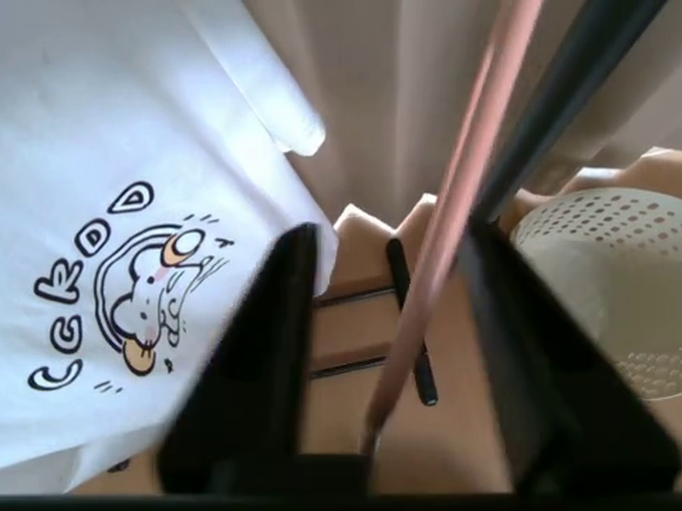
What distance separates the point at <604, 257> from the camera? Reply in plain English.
The scene depth at the point at <604, 257> is 109.8 centimetres.
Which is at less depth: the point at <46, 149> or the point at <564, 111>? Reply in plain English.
Depth-wise, of the point at <46, 149> and the point at <564, 111>, the nearer is the point at <564, 111>.
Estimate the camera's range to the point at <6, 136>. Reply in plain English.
The point at <6, 136> has a depth from the camera of 23.6 centimetres.
